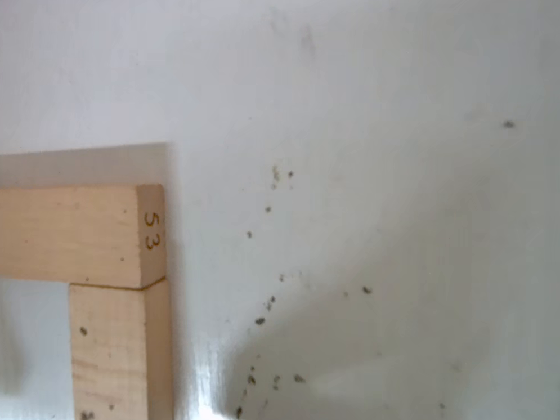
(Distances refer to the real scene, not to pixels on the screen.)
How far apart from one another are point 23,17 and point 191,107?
62mm

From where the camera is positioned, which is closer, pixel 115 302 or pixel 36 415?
pixel 115 302

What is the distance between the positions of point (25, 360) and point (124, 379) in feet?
0.178

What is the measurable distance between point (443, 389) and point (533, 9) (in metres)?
0.078

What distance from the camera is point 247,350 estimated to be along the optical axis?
0.104 m

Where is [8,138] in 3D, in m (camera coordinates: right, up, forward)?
(-0.088, 0.022, 0.108)

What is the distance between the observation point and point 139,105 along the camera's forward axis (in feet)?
0.336

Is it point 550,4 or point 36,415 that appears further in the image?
point 36,415

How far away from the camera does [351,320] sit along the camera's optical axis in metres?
0.100

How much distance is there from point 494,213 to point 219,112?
6.6 centimetres

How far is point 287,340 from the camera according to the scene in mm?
102

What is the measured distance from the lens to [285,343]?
103 millimetres

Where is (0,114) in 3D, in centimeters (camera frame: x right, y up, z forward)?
(-9.1, 3.0, 10.8)

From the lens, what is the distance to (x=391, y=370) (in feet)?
0.327

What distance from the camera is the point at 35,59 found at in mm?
105

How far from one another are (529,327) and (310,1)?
0.274 feet

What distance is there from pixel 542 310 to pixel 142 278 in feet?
0.290

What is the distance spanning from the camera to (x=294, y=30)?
9.7 centimetres

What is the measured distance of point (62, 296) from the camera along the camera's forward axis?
110 millimetres

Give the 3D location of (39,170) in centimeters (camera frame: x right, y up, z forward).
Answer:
(-7.6, 1.2, 10.7)
